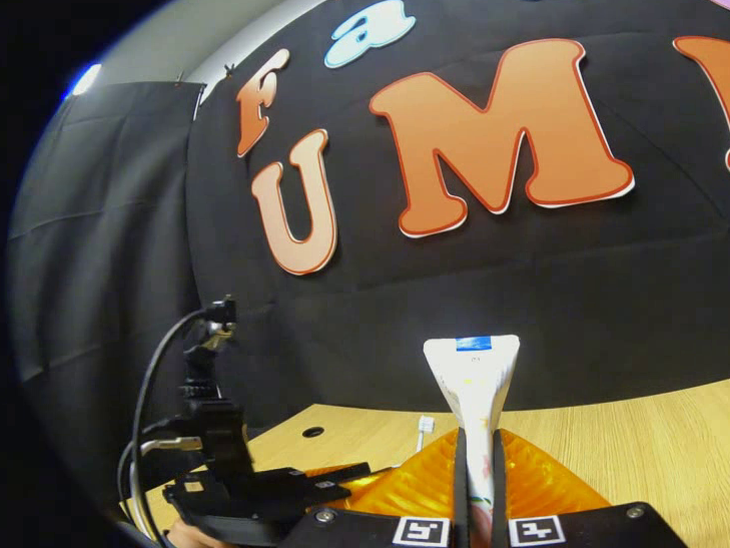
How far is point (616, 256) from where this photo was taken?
0.311 metres

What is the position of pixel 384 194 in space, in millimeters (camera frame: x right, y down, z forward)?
(25, -145, 508)

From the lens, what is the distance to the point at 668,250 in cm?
26.2

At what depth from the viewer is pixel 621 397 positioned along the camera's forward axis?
0.337 metres

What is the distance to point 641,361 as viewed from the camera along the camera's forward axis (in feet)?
1.015

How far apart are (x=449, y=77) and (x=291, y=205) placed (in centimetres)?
41.4

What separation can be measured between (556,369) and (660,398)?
0.188 meters

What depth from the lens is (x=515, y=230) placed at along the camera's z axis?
39.0cm

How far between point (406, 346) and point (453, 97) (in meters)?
0.471

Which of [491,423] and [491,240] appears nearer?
[491,423]

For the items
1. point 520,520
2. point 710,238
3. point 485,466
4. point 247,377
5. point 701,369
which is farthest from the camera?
point 247,377

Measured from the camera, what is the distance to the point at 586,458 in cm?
26.0

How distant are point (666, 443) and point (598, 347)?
7.61 inches

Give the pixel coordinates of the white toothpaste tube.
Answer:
(475,378)

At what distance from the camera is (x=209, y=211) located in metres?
0.845

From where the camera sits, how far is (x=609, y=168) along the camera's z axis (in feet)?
0.944

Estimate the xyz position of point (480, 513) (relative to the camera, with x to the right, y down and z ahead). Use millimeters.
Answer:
(27, 85, 69)

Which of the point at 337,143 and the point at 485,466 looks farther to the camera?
the point at 337,143
